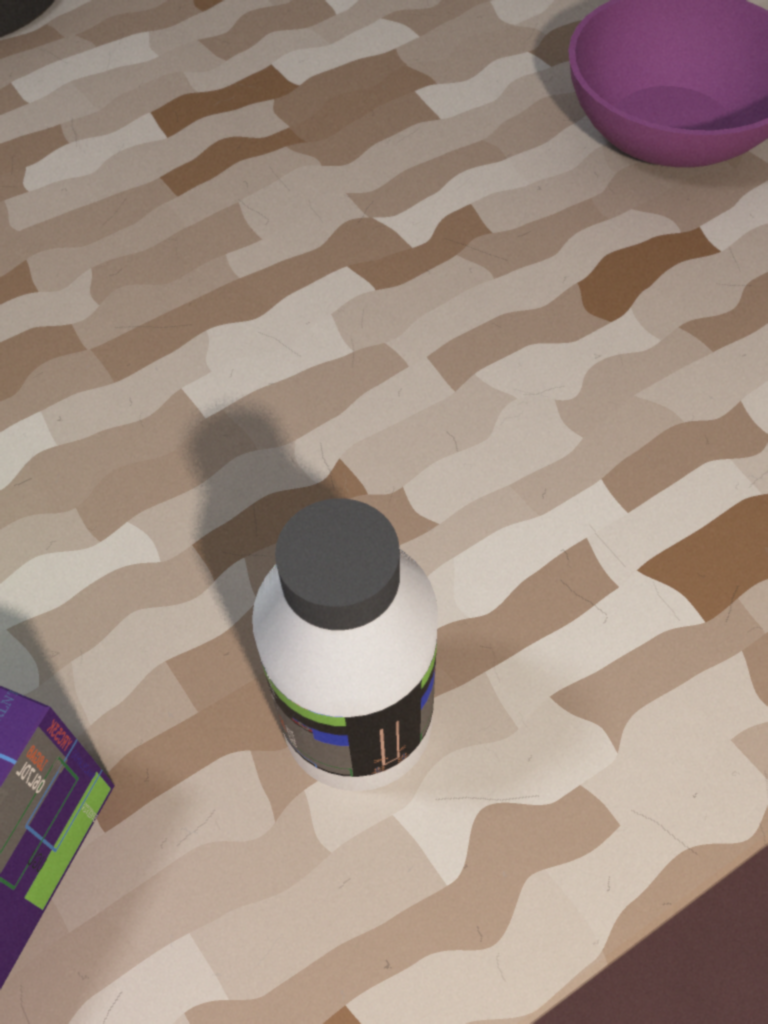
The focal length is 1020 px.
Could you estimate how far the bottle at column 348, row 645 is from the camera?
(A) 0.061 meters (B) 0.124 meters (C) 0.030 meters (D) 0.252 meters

D

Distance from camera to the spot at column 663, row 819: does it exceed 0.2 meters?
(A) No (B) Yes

B

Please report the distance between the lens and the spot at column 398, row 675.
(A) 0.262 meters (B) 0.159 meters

A

